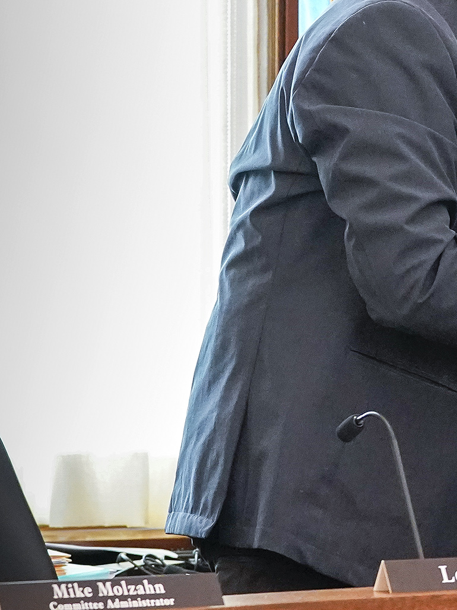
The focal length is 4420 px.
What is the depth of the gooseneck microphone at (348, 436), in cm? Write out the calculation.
Edge pixels: (336, 428), (423, 557)
Real span parallel to the image plane ≈ 15.3 cm
Span in pixels = sqrt((423 - 336)^2 + (557 - 428)^2) = 156 px
Distance from the camera = focal length * real span / span in pixels = 4420 * 15.3 / 156 = 433.5 cm
